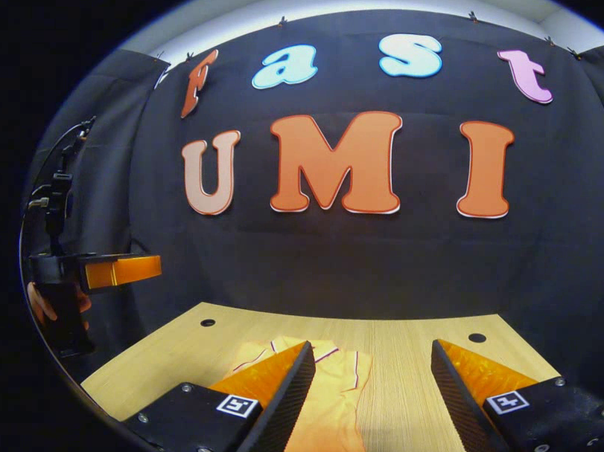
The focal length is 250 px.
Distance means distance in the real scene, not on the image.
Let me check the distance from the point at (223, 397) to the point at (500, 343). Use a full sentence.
Taking depth into account, the point at (223, 397) and the point at (500, 343) are 64.7 centimeters apart.
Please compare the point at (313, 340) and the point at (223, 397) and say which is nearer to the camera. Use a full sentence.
Of the point at (313, 340) and the point at (223, 397), the one in front from the camera's view is the point at (223, 397).
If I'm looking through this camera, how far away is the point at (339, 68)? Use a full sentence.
From where the picture was taken, the point at (339, 68) is about 53.4 centimeters away.
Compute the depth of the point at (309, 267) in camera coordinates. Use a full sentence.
From where the picture was taken, the point at (309, 267) is about 68.9 centimeters away.
